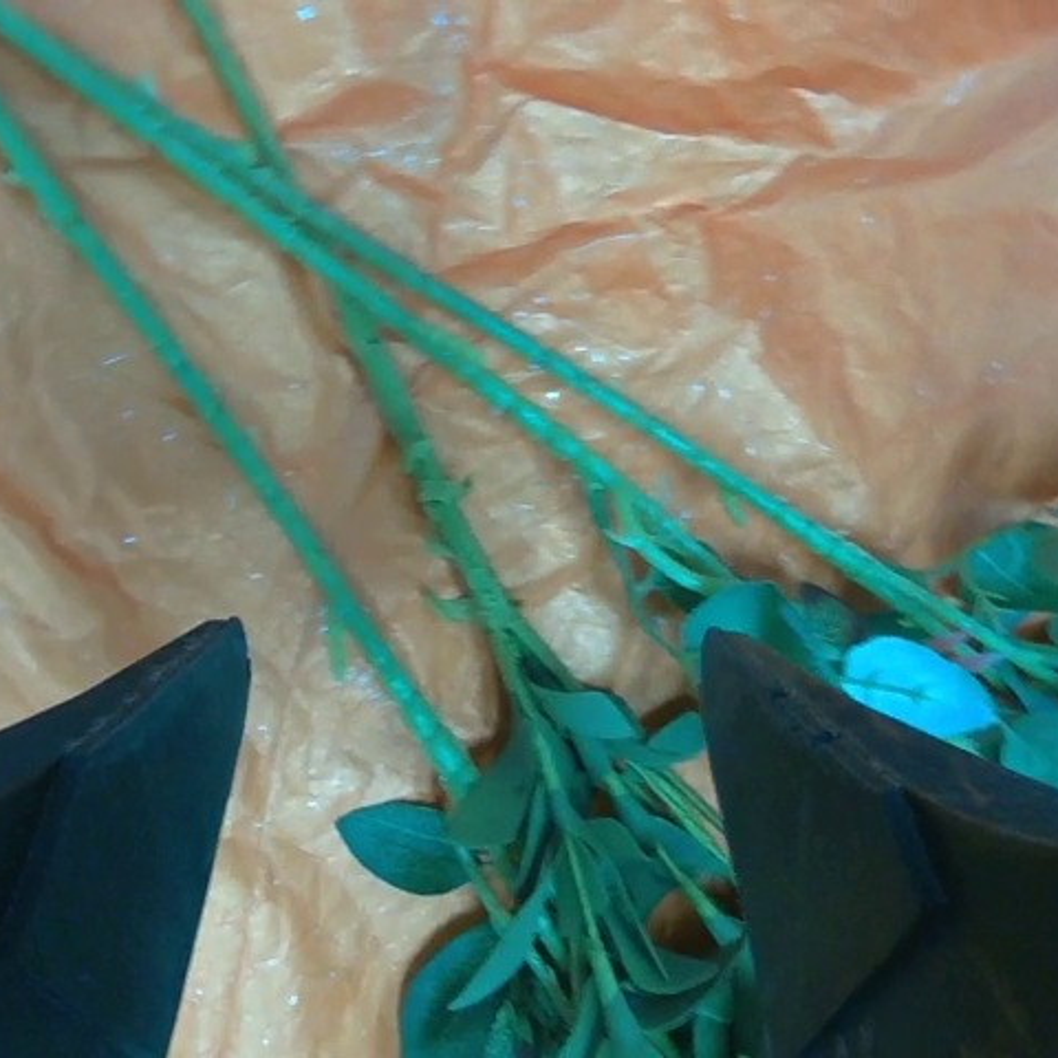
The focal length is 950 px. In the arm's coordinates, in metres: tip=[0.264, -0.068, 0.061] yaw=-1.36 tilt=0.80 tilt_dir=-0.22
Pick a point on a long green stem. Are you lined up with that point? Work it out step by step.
Long green stem: pixel (419, 721)
Spot straight below the gripper: (382, 590)
Error right in the image ≈ 0.006 m
Error up in the image ≈ -0.028 m
Image right, in the arm's axes = (cos(yaw), sin(yaw)) = (cos(-1.36), sin(-1.36)) = (0.209, -0.978)
Image up, in the arm's axes = (-sin(yaw), cos(yaw)) = (0.978, 0.209)
Move = error right × image right + error up × image up = 0.006 × (0.209, -0.978) + (-0.028) × (0.978, 0.209) = (-0.026, -0.012) m
New position = tip + move = (0.264, -0.068) + (-0.026, -0.012) = (0.238, -0.080) m
Distance to move = √((-0.026)² + (-0.012)²) = 0.029 m
Lined up (within 0.02 m)? 0.029 ≥ 0.02, so no
